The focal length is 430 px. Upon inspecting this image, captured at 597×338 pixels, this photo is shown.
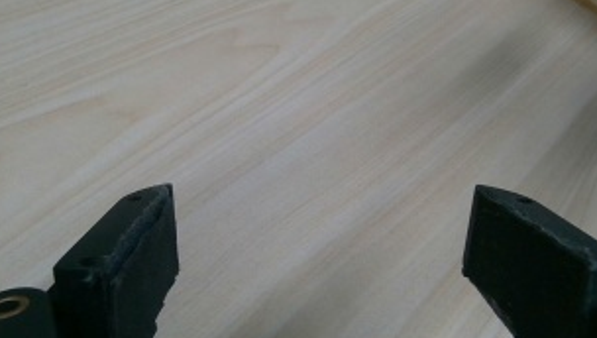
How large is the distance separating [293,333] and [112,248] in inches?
3.52

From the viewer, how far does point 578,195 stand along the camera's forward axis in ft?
0.67

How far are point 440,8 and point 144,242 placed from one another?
248mm

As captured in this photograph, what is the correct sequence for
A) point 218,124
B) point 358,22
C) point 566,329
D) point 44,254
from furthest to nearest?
point 358,22
point 218,124
point 44,254
point 566,329

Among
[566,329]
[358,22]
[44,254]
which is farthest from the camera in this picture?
[358,22]

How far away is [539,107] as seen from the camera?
0.765 ft

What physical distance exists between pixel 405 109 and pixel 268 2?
97 millimetres

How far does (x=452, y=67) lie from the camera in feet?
0.78

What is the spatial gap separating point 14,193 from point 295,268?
0.349 feet

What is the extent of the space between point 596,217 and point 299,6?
0.18 m

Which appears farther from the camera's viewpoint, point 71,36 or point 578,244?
point 71,36

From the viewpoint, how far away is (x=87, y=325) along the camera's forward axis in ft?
0.22

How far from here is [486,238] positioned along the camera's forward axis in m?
0.09

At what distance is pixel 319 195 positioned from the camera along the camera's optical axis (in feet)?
0.58

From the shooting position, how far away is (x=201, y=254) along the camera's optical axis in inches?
5.99

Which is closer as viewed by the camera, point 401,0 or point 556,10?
point 401,0

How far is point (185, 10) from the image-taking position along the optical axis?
224 millimetres

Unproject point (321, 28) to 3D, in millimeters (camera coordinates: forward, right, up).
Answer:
(235, 12, 76)

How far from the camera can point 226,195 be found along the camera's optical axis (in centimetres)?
16.8

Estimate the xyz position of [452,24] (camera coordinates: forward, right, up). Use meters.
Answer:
(0.260, 0.092, 0.086)

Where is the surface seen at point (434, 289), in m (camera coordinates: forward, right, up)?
(0.162, 0.052, -0.046)

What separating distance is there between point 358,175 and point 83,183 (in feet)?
0.36

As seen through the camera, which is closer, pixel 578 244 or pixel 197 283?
pixel 578 244
